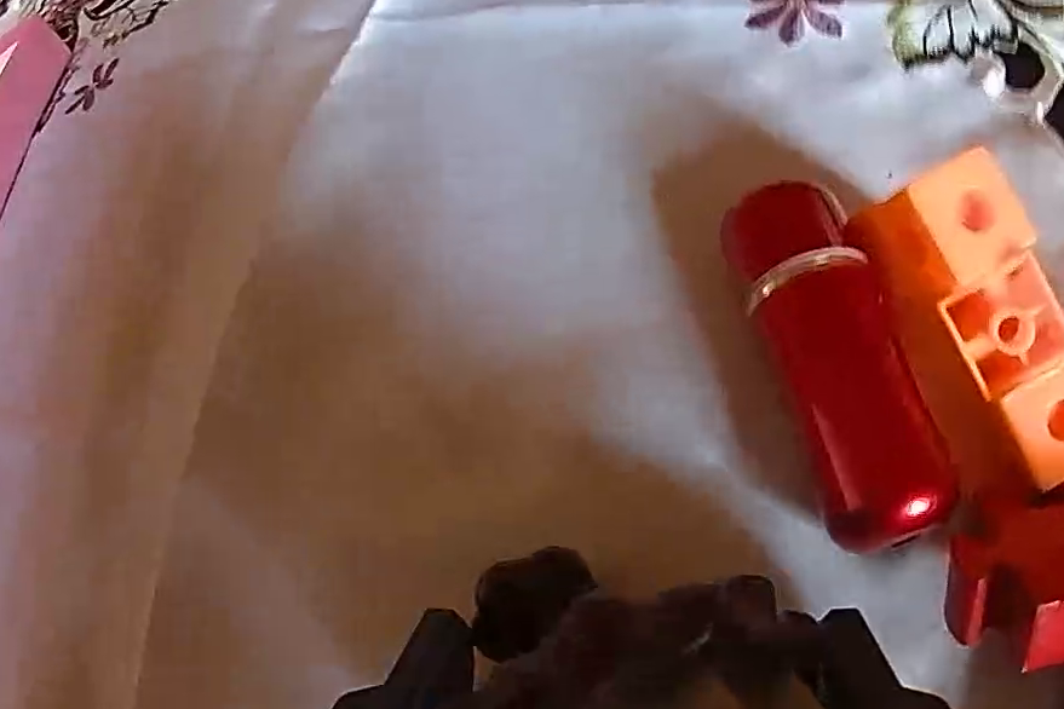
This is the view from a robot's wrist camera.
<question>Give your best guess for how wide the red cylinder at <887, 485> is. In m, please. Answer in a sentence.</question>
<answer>The red cylinder at <887, 485> is approximately 0.022 m in width.</answer>
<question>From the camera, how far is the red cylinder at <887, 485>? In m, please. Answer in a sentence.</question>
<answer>Looking through the camera, the red cylinder at <887, 485> is about 0.118 m away.</answer>
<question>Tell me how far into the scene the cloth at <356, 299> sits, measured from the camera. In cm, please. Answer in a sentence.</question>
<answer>In this image, the depth of the cloth at <356, 299> is roughly 16.4 cm.</answer>
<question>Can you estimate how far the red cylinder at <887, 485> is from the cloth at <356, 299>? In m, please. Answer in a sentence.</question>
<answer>The real-world distance between the cloth at <356, 299> and the red cylinder at <887, 485> is approximately 0.123 m.</answer>
